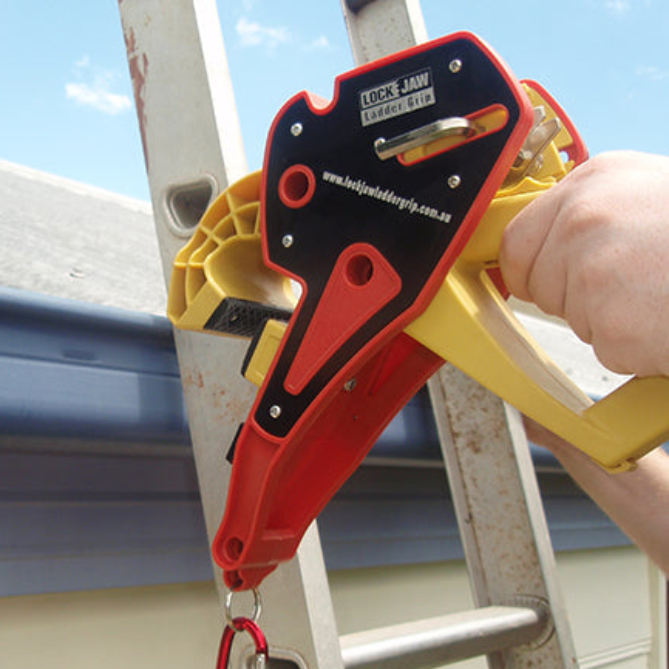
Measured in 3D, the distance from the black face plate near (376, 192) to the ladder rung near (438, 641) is 12 in.
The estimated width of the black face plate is 4 in.
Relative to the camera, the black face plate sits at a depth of 24 in.
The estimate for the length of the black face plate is 9 in.
